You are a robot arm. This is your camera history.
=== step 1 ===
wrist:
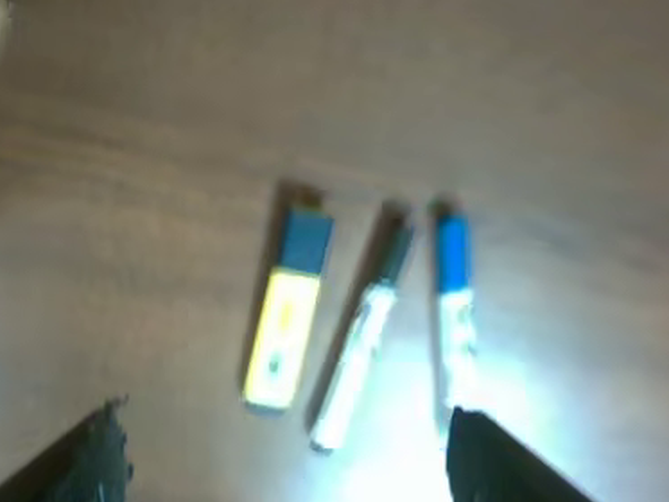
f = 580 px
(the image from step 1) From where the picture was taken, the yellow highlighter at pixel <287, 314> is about 30.2 cm away.
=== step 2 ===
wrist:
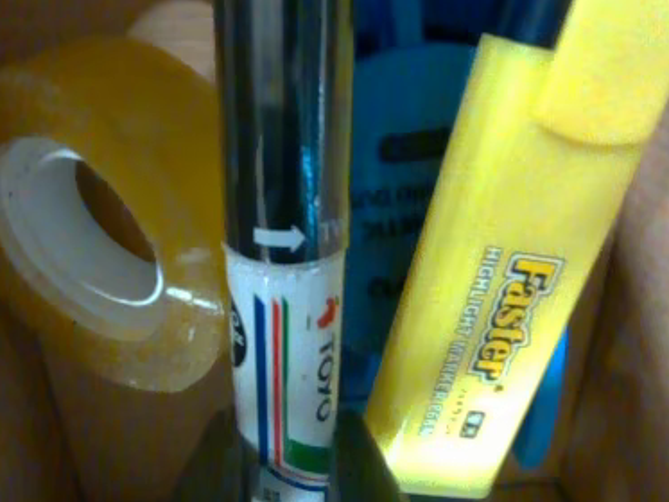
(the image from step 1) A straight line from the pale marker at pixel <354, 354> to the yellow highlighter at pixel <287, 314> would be 4.3 cm long.
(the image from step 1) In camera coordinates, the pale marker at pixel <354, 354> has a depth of 31.5 cm.
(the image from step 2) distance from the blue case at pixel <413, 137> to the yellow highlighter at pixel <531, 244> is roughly 2.3 cm
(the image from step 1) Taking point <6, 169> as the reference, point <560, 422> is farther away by 8.3 cm.
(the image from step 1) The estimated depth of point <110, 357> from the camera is 31.0 cm.
